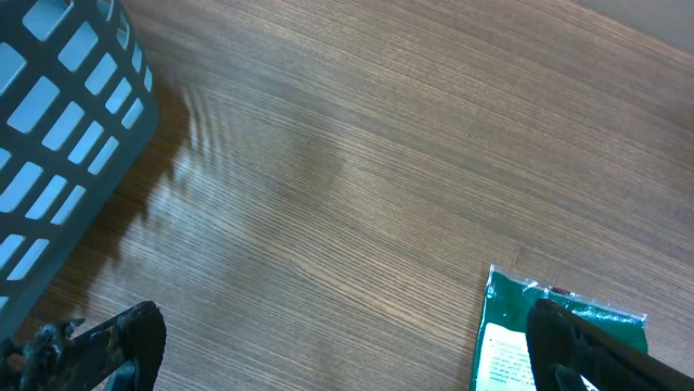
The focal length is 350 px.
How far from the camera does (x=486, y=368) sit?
257mm

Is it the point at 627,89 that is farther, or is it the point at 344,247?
the point at 627,89

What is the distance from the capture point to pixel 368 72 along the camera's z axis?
321 millimetres

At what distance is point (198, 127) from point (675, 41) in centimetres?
48.8

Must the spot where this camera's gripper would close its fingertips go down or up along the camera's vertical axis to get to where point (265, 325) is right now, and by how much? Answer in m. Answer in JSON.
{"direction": "down", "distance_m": 0.059}

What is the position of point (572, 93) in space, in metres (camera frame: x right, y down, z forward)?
(0.218, -0.099, 0.338)

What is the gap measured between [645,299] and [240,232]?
335 mm

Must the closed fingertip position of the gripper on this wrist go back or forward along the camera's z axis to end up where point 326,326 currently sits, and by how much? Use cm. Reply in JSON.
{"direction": "forward", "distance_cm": 16.3}

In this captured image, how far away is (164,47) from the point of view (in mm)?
308

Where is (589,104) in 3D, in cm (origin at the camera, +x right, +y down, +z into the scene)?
(23.4, -8.8, 33.7)

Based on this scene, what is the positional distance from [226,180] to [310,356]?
14.8cm

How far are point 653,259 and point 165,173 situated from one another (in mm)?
414

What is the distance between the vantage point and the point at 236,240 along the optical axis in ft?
0.88

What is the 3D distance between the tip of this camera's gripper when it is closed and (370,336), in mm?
179

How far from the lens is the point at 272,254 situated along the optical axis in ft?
0.88

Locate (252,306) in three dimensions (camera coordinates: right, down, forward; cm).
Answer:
(-7.0, 8.1, 25.7)

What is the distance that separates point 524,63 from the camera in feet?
1.12

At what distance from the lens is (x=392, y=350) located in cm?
25.8

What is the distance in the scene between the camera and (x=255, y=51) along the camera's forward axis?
316 millimetres

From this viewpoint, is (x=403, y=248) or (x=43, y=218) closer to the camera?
(x=43, y=218)

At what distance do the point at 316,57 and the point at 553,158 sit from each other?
0.23 m

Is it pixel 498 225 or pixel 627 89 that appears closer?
pixel 498 225

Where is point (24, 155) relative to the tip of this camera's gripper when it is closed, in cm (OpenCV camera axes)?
(-15.5, -5.3, 7.3)

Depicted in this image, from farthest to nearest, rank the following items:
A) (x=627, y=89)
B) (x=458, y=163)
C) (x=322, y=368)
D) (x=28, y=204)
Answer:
(x=627, y=89) > (x=458, y=163) > (x=322, y=368) > (x=28, y=204)

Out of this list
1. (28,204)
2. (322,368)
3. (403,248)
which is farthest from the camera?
(403,248)

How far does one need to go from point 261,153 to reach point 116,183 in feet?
0.36

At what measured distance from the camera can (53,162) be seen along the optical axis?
0.613 feet
